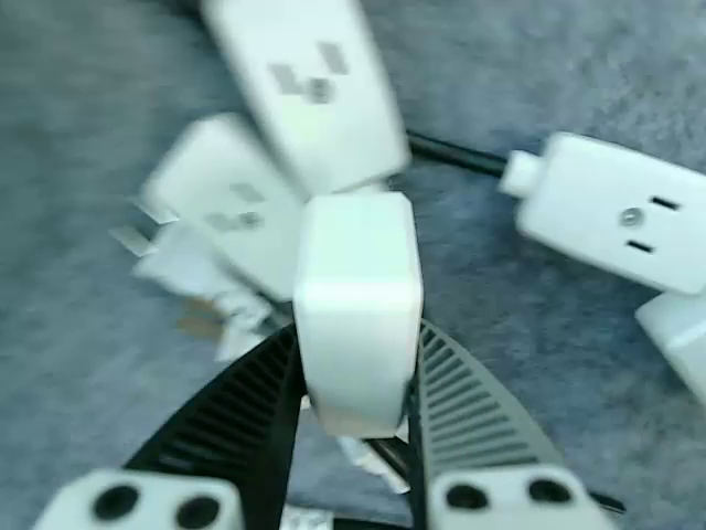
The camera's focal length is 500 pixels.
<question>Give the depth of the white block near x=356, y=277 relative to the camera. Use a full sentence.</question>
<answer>The distance from the camera to the white block near x=356, y=277 comes out to 10 centimeters.</answer>
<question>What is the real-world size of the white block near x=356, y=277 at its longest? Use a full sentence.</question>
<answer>Measured along its longest side, the white block near x=356, y=277 is about 6 centimeters.</answer>
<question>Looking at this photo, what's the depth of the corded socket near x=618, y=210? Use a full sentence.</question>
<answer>The estimated depth of the corded socket near x=618, y=210 from the camera is 13 centimeters.</answer>
